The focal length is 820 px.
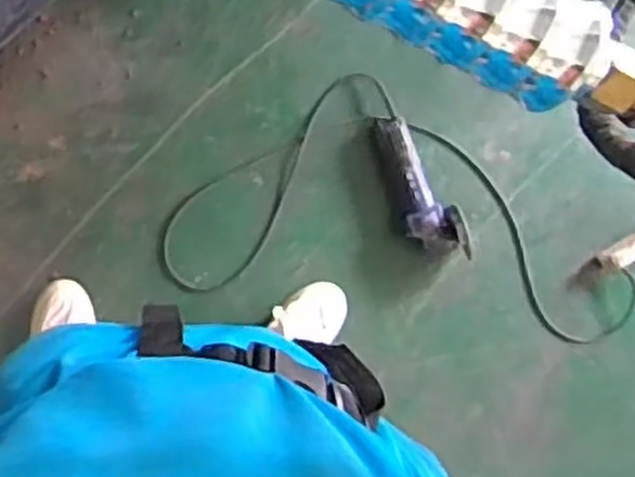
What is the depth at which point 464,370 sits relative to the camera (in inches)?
60.44

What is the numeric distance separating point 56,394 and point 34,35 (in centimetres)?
111.3

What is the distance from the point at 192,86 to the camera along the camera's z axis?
1.482m

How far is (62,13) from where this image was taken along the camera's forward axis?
142.5cm

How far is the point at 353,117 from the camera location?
1.540 m

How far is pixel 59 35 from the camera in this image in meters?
1.425

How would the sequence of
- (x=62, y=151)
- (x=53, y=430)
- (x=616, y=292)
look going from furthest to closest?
(x=616, y=292)
(x=62, y=151)
(x=53, y=430)

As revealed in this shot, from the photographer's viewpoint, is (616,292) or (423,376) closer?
(423,376)

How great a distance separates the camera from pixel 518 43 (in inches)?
11.27

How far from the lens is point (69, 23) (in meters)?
1.431

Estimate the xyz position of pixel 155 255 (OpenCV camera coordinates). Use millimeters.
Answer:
(-290, 27, 1449)

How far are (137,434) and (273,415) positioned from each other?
8.4cm

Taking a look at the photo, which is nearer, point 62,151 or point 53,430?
point 53,430

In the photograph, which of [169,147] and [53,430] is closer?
[53,430]

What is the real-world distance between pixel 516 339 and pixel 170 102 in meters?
0.771

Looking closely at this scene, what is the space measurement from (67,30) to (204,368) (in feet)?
3.670

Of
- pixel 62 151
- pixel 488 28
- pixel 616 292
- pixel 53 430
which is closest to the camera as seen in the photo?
pixel 488 28

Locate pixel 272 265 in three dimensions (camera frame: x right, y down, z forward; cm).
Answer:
(-8.5, 4.3, 148.9)

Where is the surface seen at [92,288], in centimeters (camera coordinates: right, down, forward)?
(-39.3, 8.5, 141.4)

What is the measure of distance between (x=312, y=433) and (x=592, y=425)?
129.5 cm

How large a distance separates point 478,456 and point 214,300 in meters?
0.506

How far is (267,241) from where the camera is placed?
149.2cm

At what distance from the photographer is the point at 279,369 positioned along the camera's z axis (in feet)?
1.751
